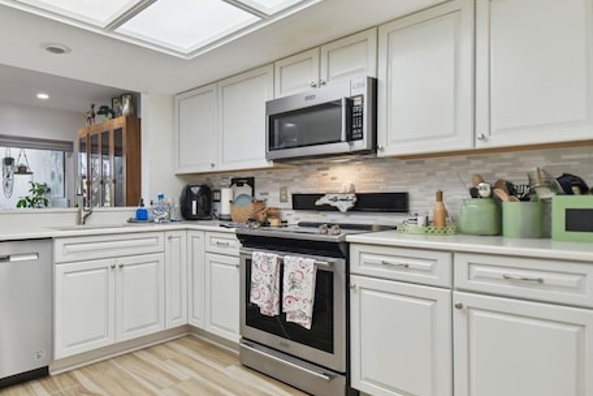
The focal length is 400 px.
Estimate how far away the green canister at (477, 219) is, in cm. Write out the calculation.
Edges: (458, 217), (501, 216)
Actual size ≈ 22.1 cm
Size in pixels = √((501 - 458)² + (217 - 216)²) = 43 px
Depth = focal length × actual size / size in pixels = 400 × 22.1 / 43 = 205.6 cm
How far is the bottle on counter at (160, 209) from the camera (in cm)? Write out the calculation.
Edges: (160, 192), (160, 223)
Actual size ≈ 28.4 cm
Size in pixels = 223 - 192 = 31 px
Depth = focal length × actual size / size in pixels = 400 × 28.4 / 31 = 366.5 cm
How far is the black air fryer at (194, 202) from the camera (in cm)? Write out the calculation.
Edges: (196, 184), (196, 220)
Actual size ≈ 34.3 cm
Size in pixels = 220 - 184 = 36 px
Depth = focal length × actual size / size in pixels = 400 × 34.3 / 36 = 381.1 cm
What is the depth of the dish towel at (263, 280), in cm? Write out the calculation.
Edges: (266, 252), (265, 315)
Actual size ≈ 38.5 cm
Size in pixels = √((266 - 265)² + (315 - 252)²) = 63 px
Depth = focal length × actual size / size in pixels = 400 × 38.5 / 63 = 244.4 cm
